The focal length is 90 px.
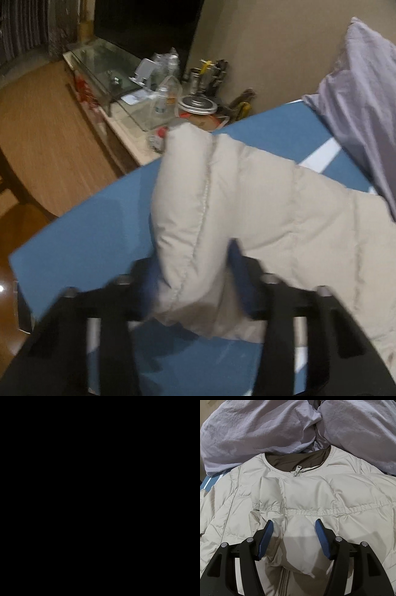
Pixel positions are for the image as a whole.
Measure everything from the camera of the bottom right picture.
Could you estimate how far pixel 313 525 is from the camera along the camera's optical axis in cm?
12.1

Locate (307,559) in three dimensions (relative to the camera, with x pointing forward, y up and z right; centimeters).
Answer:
(9.4, -7.5, 1.2)

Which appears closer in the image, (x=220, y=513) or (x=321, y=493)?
(x=321, y=493)

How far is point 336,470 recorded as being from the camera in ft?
0.63

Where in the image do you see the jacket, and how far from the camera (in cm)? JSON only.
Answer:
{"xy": [339, 493], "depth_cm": 13.8}

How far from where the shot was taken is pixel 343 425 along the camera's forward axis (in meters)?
0.18

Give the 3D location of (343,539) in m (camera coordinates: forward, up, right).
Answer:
(0.073, -0.039, 0.042)

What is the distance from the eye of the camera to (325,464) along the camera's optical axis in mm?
210

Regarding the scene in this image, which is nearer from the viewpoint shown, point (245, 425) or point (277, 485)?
point (277, 485)

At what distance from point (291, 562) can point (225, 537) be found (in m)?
0.18

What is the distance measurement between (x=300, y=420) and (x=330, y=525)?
0.900 feet

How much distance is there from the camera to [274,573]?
92mm

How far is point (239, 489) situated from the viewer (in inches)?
9.03

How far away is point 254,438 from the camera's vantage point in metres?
0.21

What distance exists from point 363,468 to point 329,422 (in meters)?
0.17

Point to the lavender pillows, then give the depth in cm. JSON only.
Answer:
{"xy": [258, 430], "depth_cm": 20.0}

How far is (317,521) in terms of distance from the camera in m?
0.11

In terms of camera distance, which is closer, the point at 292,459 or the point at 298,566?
the point at 298,566

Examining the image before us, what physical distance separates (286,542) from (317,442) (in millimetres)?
288
